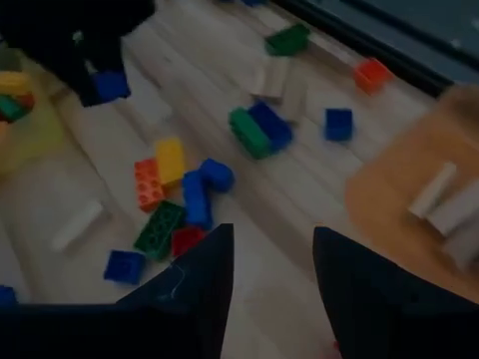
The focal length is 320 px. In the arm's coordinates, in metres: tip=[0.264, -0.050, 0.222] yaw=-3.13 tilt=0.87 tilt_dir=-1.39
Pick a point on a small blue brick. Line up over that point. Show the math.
Small blue brick: pixel (275, 128)
Going straight down, the gripper lands at: (304, 312)
Gap right in the picture ≈ -0.017 m
Gap up in the picture ≈ 0.207 m
Picture right, in the arm's axes = (cos(yaw), sin(yaw)) = (cos(-3.13), sin(-3.13)) = (-1.000, -0.012)
Picture up, in the arm's axes = (-sin(yaw), cos(yaw)) = (0.012, -1.000)
Move = gap right · picture right + gap up · picture up = -0.017 · (-1.000, -0.012) + 0.207 · (0.012, -1.000) = (0.019, -0.207) m
Target = tip + move = (0.264, -0.050) + (0.019, -0.207) = (0.283, -0.257) m
Length of the move = √(0.019² + (-0.207)²) = 0.208 m
Lined up to begin with (within 0.02 m)? 0.208 ≥ 0.02, so no
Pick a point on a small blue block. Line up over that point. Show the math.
Small blue block: pixel (125, 267)
Going straight down, the gripper lands at: (304, 312)
Gap right in the picture ≈ -0.184 m
Gap up in the picture ≈ 0.045 m
Picture right, in the arm's axes = (cos(yaw), sin(yaw)) = (cos(-3.13), sin(-3.13)) = (-1.000, -0.012)
Picture up, in the arm's axes = (-sin(yaw), cos(yaw)) = (0.012, -1.000)
Move = gap right · picture right + gap up · picture up = -0.184 · (-1.000, -0.012) + 0.045 · (0.012, -1.000) = (0.185, -0.043) m
Target = tip + move = (0.264, -0.050) + (0.185, -0.043) = (0.449, -0.093) m
Length of the move = √(0.185² + (-0.043)²) = 0.190 m
Lined up to begin with (within 0.02 m)? 0.190 ≥ 0.02, so no
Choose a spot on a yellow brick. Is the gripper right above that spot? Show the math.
Yellow brick: pixel (169, 150)
Going straight down, the gripper lands at: (304, 312)
Gap right in the picture ≈ -0.153 m
Gap up in the picture ≈ 0.193 m
Picture right, in the arm's axes = (cos(yaw), sin(yaw)) = (cos(-3.13), sin(-3.13)) = (-1.000, -0.012)
Picture up, in the arm's axes = (-sin(yaw), cos(yaw)) = (0.012, -1.000)
Move = gap right · picture right + gap up · picture up = -0.153 · (-1.000, -0.012) + 0.193 · (0.012, -1.000) = (0.155, -0.191) m
Target = tip + move = (0.264, -0.050) + (0.155, -0.191) = (0.419, -0.241) m
Length of the move = √(0.155² + (-0.191)²) = 0.246 m
Lined up (within 0.02 m)? 0.246 ≥ 0.02, so no
